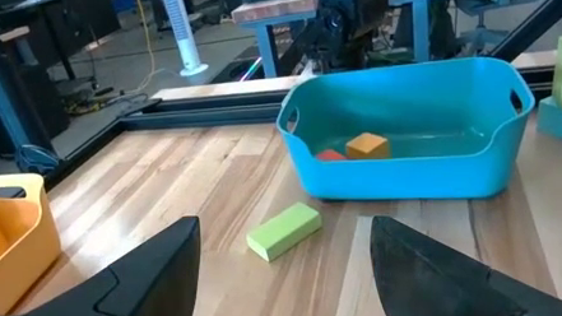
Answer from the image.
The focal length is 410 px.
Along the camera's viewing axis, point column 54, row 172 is 21.4 inches out.
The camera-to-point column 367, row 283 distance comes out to 11.9 inches.
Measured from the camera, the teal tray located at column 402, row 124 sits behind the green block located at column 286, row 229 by 4.6 inches.
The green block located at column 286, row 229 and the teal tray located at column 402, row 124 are 7.8 inches apart.
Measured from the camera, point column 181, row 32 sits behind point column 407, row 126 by 127.0 inches.
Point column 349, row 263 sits 12.7 inches from the camera.
